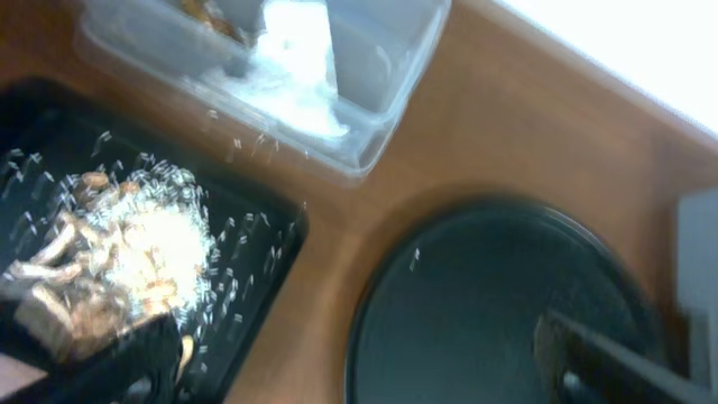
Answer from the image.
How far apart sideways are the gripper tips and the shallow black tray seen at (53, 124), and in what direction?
left 281 millimeters
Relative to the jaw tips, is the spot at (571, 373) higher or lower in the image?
lower
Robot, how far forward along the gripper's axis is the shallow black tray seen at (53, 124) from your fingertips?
about 257 millimeters
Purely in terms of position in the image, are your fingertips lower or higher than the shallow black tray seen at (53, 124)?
lower
